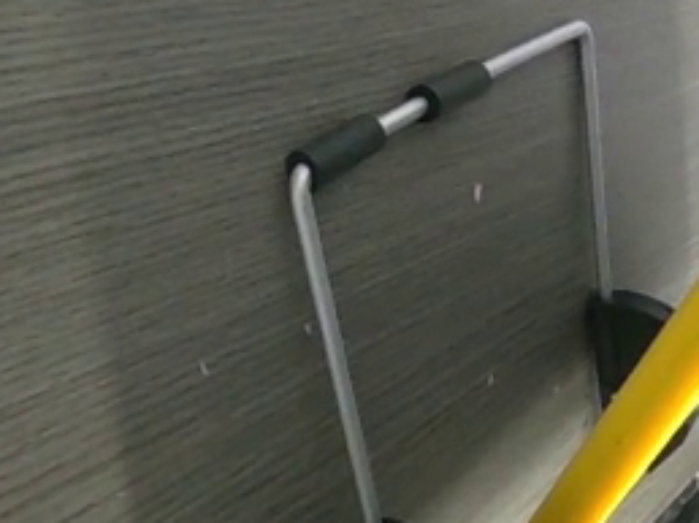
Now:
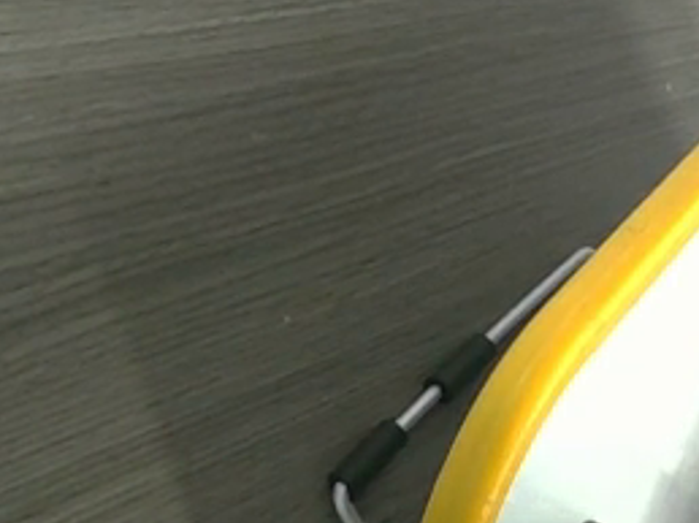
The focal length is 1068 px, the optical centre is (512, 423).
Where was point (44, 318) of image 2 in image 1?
out of view
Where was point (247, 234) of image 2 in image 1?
out of view
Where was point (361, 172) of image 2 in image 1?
out of view
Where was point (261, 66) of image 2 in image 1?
out of view
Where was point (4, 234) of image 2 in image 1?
out of view
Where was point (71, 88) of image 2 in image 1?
out of view
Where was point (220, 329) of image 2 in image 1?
out of view
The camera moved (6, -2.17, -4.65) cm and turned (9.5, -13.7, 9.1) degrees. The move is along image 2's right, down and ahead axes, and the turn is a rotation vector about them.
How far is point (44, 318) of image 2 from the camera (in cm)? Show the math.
In image 1: out of view, so can't triangulate
Depth ≈ 24.5 cm
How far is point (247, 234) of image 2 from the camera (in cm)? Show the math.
In image 1: out of view, so can't triangulate
Depth ≈ 28.5 cm
